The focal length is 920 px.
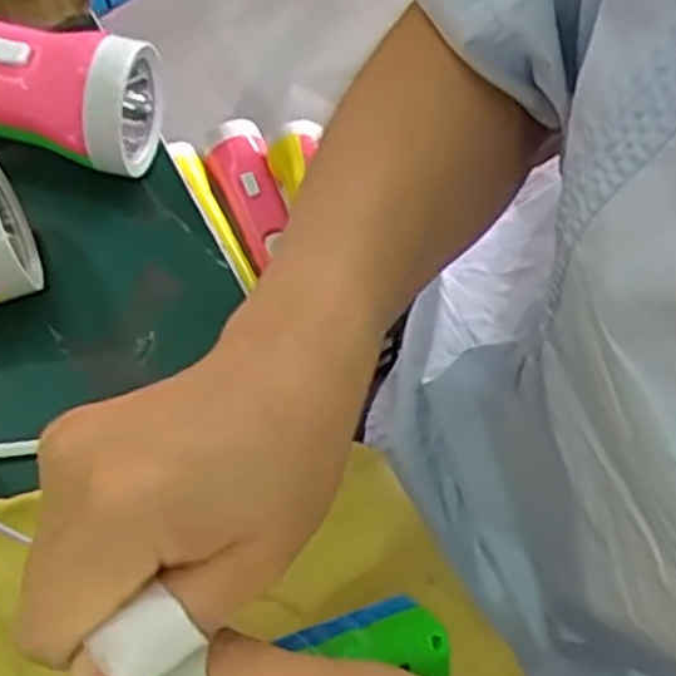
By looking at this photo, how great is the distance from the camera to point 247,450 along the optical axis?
0.23 metres

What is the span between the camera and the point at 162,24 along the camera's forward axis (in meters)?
0.91

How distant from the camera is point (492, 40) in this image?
0.32m

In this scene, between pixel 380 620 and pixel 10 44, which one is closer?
pixel 380 620

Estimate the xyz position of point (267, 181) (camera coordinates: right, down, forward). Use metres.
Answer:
(-0.058, -0.127, 0.801)

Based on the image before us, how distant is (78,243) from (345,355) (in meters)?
0.20

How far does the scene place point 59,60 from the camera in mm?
406

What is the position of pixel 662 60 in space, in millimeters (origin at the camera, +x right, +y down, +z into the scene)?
(87, -73, 256)

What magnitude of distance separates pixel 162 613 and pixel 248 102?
0.71 metres

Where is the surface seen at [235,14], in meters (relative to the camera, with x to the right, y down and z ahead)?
(-0.096, -0.301, 0.938)

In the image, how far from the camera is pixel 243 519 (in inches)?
8.88

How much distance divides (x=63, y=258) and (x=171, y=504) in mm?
224

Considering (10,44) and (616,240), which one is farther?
(10,44)

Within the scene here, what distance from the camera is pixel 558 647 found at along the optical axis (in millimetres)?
422

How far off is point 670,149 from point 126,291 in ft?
0.77

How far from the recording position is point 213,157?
2.661ft

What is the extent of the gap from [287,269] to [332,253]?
0.01 meters

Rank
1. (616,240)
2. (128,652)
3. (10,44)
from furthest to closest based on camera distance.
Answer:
(10,44) > (616,240) > (128,652)

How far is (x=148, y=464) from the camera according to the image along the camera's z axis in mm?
219

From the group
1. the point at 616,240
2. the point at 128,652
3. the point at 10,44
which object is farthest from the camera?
the point at 10,44

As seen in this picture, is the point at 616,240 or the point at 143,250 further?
the point at 143,250

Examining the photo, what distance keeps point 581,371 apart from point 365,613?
116 millimetres

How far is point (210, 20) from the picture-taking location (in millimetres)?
921
